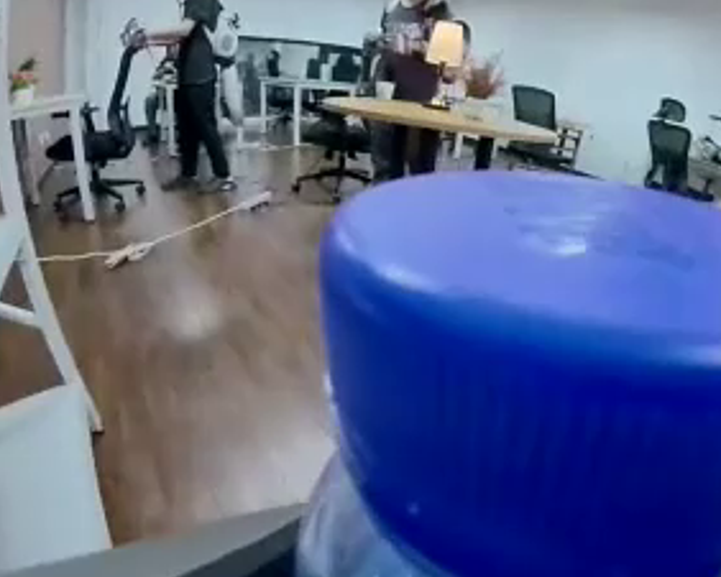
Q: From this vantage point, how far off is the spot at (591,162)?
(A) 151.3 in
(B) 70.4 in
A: A
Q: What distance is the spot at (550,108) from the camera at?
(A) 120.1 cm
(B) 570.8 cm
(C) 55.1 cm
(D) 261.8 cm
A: D
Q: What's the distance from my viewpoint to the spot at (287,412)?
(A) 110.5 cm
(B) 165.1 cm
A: A
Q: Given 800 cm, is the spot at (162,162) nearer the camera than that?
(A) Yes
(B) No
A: A
